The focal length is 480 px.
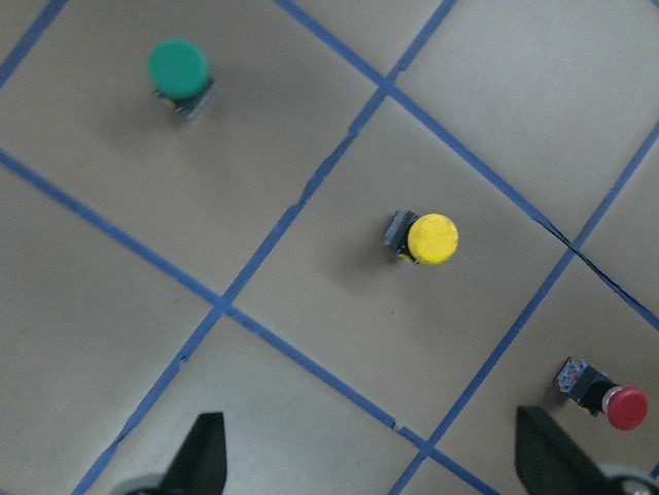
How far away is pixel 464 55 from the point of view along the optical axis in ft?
1.488

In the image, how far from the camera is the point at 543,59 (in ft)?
1.524

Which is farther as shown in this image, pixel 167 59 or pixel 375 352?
pixel 375 352

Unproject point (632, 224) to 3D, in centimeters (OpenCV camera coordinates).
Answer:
(31.4, -2.4, 49.8)

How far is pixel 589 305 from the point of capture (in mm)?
501

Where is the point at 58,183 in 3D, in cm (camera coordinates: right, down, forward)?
(-23.8, -5.6, 41.7)

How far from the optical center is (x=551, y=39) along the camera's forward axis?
1.521ft

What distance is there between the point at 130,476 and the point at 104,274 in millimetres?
195

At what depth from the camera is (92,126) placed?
41.5 centimetres

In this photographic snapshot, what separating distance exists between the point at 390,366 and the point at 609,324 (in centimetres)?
23.9

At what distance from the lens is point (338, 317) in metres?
0.465

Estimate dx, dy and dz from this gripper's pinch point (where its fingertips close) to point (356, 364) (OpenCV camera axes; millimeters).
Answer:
(13, 58, 313)

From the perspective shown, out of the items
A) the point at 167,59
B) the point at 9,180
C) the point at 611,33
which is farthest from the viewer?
the point at 611,33

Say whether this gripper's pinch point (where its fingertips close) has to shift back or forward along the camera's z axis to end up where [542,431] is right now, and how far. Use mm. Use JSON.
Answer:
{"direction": "back", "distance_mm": 33}

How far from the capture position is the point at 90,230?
42.5cm

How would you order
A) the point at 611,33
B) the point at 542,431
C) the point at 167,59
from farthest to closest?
1. the point at 611,33
2. the point at 167,59
3. the point at 542,431

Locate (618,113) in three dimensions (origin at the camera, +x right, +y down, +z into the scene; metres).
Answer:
(0.289, -0.135, 0.482)

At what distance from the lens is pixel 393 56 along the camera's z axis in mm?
444

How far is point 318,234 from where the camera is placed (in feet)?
1.488

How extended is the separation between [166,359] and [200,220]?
0.439 feet

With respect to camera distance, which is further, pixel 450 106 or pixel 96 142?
pixel 450 106

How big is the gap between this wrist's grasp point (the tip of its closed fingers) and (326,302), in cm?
30.2

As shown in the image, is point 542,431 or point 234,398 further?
point 234,398

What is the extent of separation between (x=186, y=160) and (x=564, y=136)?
0.366m

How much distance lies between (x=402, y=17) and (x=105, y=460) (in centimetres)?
49.7

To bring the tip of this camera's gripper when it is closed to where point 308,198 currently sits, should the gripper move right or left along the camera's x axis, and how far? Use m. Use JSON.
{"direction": "left", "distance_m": 0.034}

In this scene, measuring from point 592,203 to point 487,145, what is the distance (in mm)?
129
